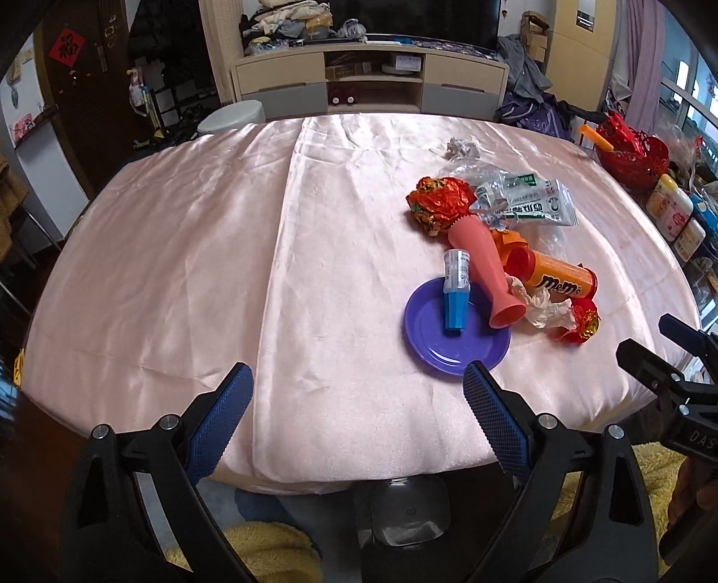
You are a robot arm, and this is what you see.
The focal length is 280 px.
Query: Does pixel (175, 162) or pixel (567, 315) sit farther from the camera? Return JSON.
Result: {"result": "pixel (175, 162)"}
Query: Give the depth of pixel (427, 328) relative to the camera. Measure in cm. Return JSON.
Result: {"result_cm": 18.7}
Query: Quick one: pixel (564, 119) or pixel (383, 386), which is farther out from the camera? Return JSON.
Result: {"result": "pixel (564, 119)"}
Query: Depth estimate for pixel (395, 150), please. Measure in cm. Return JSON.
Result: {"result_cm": 34.2}
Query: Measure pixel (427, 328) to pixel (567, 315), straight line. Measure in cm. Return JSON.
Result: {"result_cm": 10.9}
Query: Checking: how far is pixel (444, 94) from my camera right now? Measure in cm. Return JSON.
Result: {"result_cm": 115.9}
